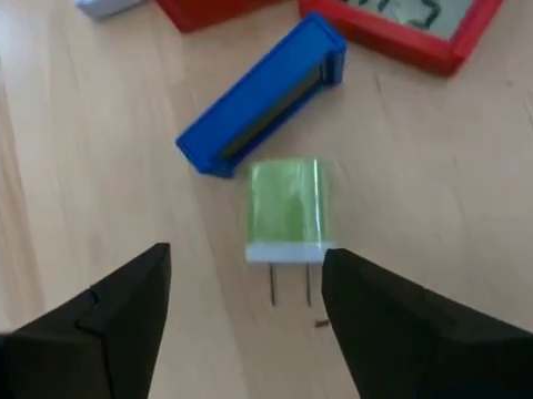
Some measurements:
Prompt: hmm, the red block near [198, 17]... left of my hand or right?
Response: Left.

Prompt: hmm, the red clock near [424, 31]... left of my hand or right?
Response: Right.

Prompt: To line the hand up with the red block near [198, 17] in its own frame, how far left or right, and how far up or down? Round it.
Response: 1 inch to the left; 3 inches up.

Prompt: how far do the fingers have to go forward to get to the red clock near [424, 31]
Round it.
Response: 2 inches.

